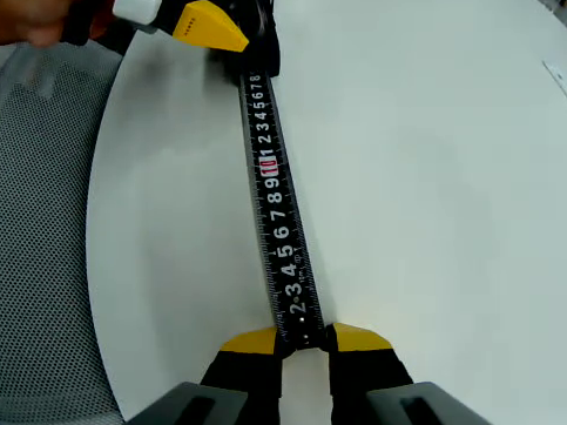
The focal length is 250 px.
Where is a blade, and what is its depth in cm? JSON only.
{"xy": [279, 224], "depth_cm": 12.8}
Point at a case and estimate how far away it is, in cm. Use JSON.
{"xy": [248, 7], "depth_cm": 11.7}
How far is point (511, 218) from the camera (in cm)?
13.2
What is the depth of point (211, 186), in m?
0.15
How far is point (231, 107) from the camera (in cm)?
16.8
